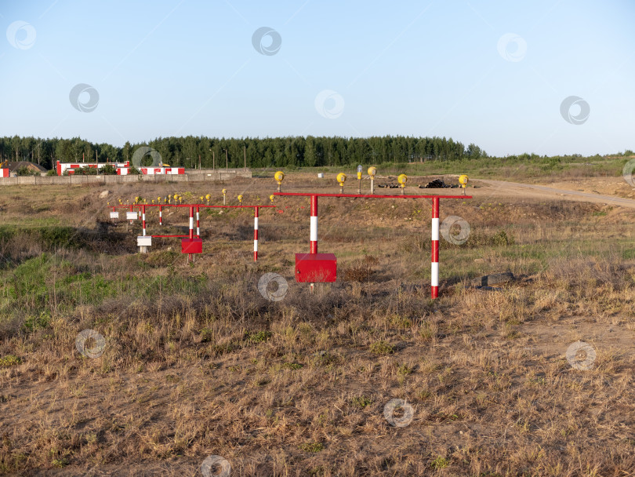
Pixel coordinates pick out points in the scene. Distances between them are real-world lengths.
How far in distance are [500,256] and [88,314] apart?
9.86 m

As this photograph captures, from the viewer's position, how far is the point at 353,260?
1441 centimetres

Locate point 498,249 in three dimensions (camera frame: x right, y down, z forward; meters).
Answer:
(4.92, 0.31, 14.85)

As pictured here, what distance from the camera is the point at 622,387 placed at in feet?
14.7

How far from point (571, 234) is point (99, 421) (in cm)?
1918

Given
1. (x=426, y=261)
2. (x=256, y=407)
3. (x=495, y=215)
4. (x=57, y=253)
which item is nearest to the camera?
(x=256, y=407)

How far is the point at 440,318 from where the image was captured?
22.2 ft

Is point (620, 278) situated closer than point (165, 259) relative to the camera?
Yes

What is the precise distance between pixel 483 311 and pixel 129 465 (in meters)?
4.91

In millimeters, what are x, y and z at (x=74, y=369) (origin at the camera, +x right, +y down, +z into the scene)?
(-2288, 1231, 5160)

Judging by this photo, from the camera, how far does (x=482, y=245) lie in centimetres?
1677

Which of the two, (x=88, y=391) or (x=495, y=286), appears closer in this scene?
(x=88, y=391)

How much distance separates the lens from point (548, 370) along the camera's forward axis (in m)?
4.94

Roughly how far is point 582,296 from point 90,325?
260 inches

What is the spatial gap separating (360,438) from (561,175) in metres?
53.8

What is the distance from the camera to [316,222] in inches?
297

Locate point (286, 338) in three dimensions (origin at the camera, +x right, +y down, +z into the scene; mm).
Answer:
(-329, 1061, 5809)

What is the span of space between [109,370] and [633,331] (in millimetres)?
5668

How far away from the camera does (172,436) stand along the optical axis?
12.2 feet

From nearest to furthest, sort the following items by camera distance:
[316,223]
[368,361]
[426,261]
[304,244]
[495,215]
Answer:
1. [368,361]
2. [316,223]
3. [426,261]
4. [304,244]
5. [495,215]

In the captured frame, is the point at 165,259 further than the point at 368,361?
Yes

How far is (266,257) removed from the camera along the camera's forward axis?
54.7ft

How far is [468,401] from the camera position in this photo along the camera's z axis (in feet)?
14.0
